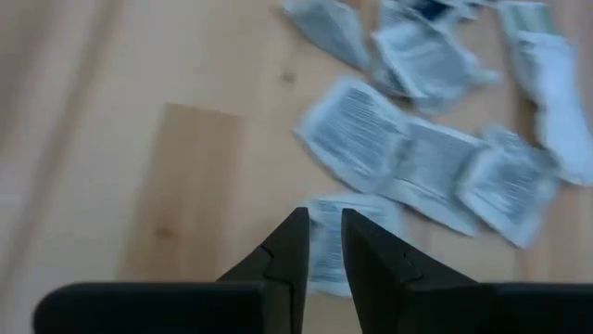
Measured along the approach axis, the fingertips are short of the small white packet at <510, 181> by 3 cm.
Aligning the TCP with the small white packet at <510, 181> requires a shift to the right.
